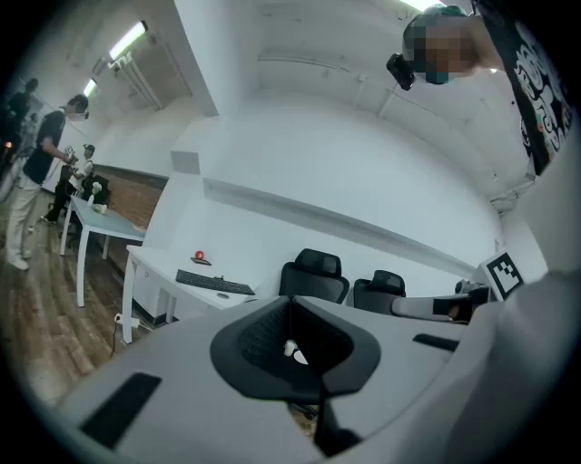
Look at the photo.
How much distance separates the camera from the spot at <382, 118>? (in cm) Looks like 145.8 cm.
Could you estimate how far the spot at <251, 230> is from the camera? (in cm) Around 123.3 cm.
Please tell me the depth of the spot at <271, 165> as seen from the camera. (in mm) Roughly 1188 mm from the viewpoint.
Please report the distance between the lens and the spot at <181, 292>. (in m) Estimated at 0.548 m.
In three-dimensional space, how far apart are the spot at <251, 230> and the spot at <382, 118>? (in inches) My estimate is 95.0 in.
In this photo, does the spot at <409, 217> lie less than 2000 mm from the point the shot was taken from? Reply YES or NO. YES
